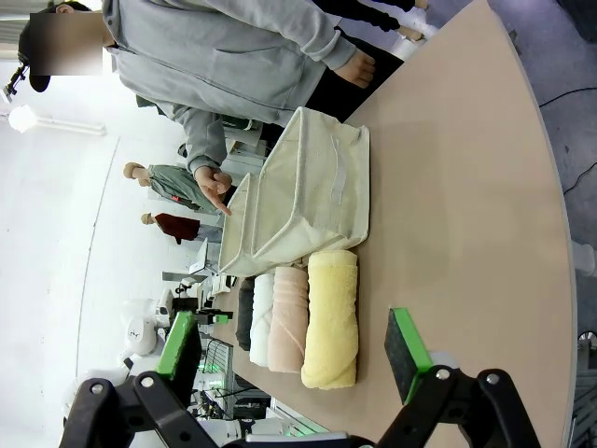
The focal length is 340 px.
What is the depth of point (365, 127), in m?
0.589
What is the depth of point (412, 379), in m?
0.100
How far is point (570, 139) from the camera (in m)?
0.872
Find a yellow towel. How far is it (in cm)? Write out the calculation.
Pixel: (332, 331)
Edge pixels: (327, 389), (336, 251)
Apparent span = √((336 − 327)² + (389 − 251)²) = 138 px
True span ≈ 20.9 cm
Distance = focal length × true span / apparent span = 340 × 20.9 / 138 = 51.5 cm
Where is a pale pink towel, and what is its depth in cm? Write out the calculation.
Pixel: (289, 315)
Edge pixels: (283, 371), (294, 268)
Apparent span = √((294 − 283)² + (371 − 268)²) = 104 px
True span ≈ 20.6 cm
Distance = focal length × true span / apparent span = 340 × 20.6 / 104 = 67.3 cm
